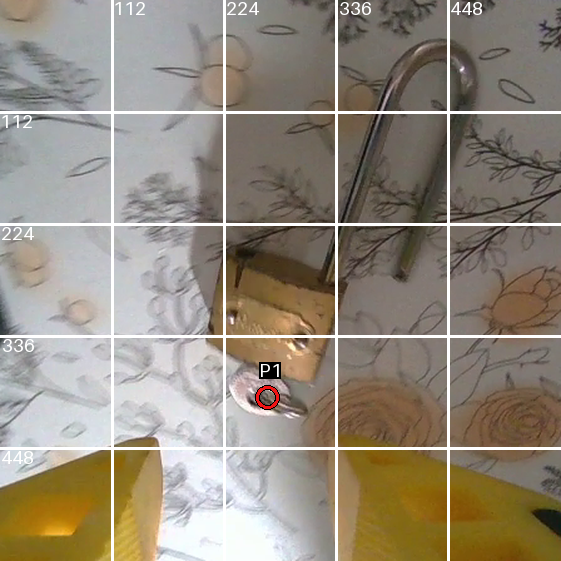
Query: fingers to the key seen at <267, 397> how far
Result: 4.7 cm
